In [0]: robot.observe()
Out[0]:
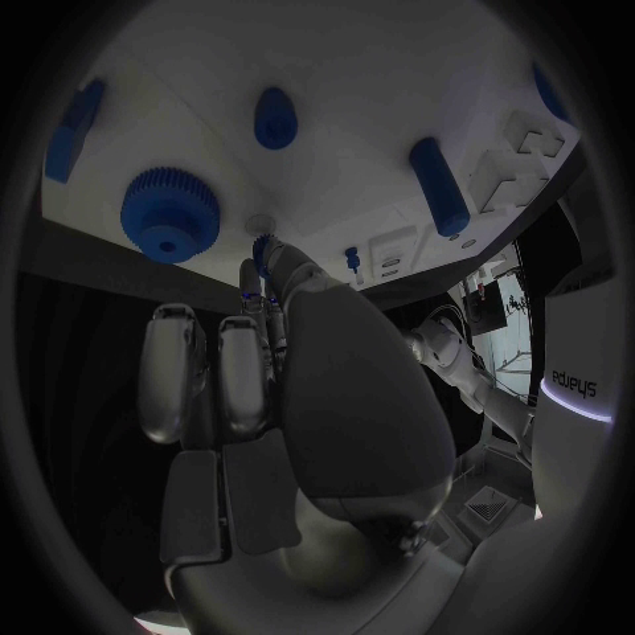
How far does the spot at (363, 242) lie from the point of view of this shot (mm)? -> 171 millimetres, roughly.
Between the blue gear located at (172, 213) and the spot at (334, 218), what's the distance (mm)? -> About 97 millimetres, straight-line.
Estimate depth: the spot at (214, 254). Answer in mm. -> That's 137 millimetres.
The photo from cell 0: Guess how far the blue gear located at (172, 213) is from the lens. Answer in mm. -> It's 68 millimetres away.
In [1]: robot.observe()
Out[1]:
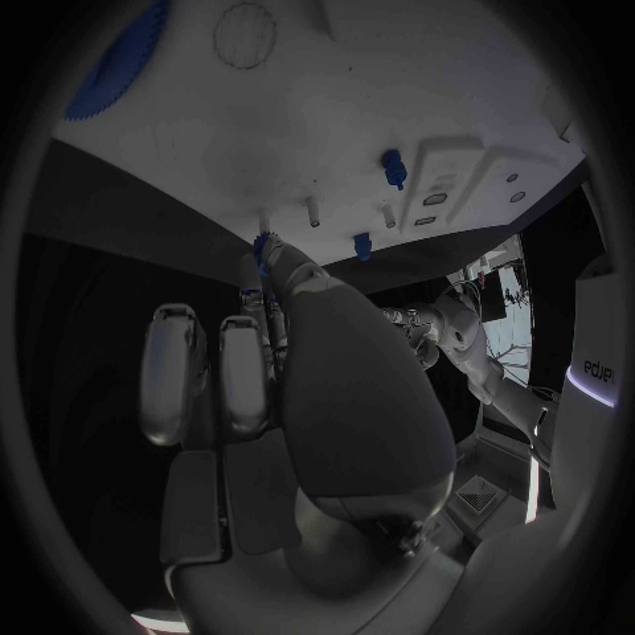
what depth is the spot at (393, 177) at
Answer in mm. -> Estimated at 94 millimetres.
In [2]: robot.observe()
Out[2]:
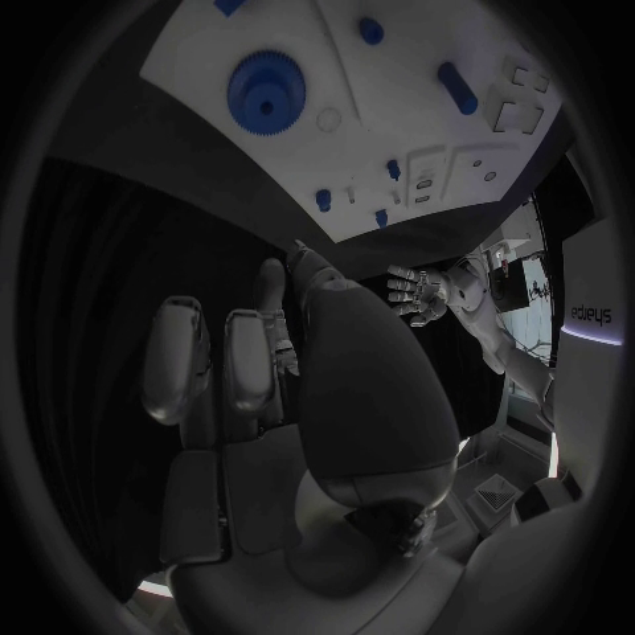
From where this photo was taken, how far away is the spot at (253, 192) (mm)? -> Estimated at 208 millimetres.
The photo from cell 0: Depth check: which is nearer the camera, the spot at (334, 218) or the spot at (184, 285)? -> The closer one is the spot at (334, 218).
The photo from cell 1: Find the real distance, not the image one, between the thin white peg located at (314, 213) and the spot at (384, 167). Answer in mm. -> Around 59 millimetres.
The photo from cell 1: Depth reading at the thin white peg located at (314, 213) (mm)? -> Maybe 129 millimetres.
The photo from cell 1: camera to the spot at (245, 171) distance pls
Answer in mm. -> 91 millimetres or so.
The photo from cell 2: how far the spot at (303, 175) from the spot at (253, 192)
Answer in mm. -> Looks like 70 millimetres.
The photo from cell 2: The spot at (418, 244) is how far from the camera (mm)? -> About 439 millimetres from the camera.
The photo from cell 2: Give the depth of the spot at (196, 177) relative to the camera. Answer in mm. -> Depth: 159 millimetres.
